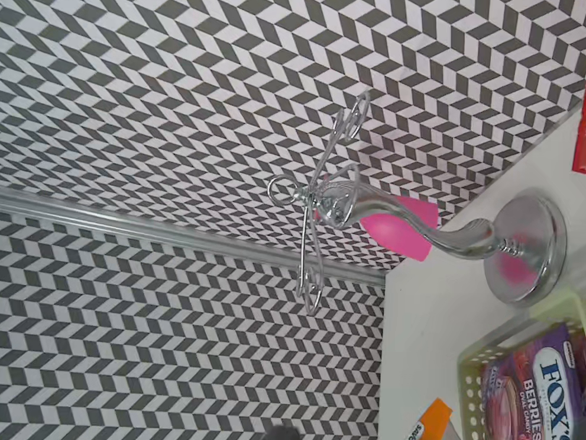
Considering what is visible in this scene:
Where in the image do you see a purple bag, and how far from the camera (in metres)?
(538, 411), 0.333 metres

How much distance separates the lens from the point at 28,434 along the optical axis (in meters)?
0.790

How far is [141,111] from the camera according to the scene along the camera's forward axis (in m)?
0.643

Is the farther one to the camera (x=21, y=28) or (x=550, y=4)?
(x=21, y=28)

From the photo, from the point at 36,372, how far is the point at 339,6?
0.760 m

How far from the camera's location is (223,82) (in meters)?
0.561

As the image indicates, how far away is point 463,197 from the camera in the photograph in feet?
2.150

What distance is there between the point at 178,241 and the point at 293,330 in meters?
0.302

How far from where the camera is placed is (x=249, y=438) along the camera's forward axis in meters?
0.835

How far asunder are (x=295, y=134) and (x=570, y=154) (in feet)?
1.282

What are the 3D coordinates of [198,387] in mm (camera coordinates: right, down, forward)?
(-167, 302, 856)

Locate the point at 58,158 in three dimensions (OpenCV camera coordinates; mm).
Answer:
(-364, -96, 785)

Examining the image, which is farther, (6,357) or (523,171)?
(6,357)

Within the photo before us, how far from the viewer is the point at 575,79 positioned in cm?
41.7

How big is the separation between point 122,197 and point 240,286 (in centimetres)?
27.8

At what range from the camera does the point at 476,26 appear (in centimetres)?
40.3

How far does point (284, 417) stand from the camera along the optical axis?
0.857 meters

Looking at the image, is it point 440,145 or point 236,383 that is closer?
point 440,145
